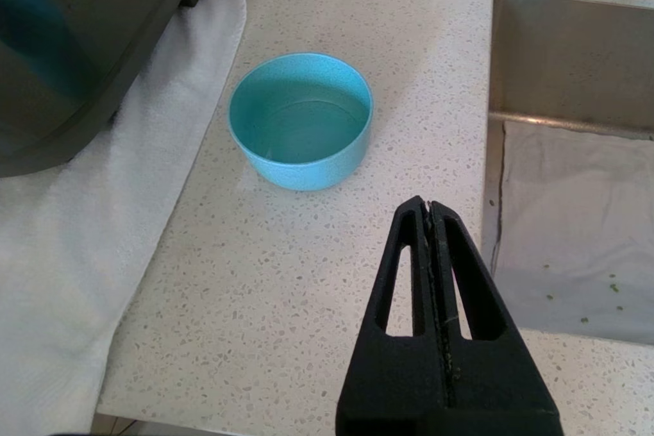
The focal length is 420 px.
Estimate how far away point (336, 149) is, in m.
0.350
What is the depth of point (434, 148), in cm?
36.0
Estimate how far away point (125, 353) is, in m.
0.291
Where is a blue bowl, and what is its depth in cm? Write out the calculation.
Pixel: (300, 120)
Edges: (289, 188), (308, 53)
Size in the image = √((308 - 289)² + (188 - 53)²) = 136 px
Physical size ≈ 10.5 cm
Depth = focal length · physical size / size in the image = 420 · 10.5 / 136 = 32.4 cm
